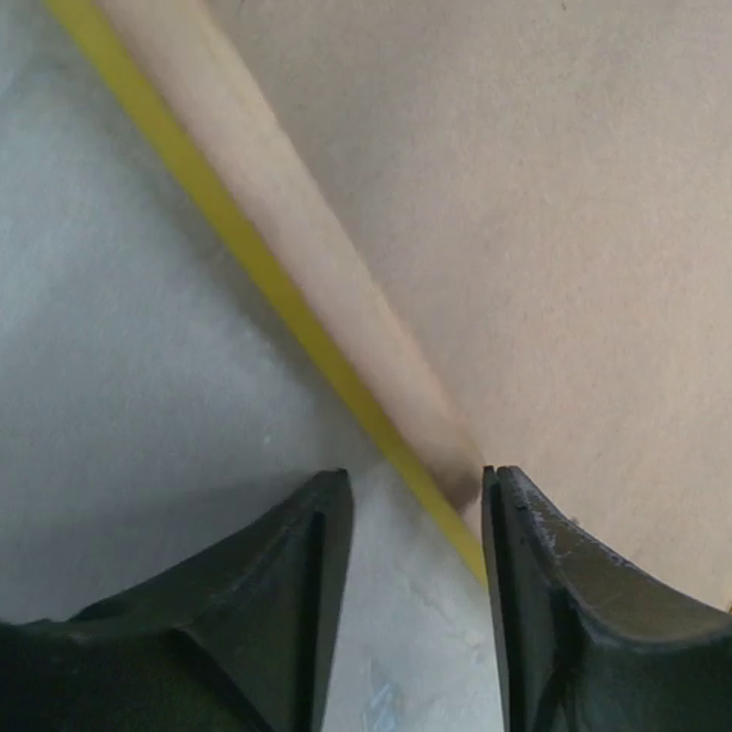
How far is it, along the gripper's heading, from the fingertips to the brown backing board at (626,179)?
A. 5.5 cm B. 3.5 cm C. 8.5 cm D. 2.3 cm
C

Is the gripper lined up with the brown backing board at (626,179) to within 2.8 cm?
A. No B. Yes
A

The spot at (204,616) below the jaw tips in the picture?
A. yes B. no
A

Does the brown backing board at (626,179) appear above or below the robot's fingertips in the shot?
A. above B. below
A

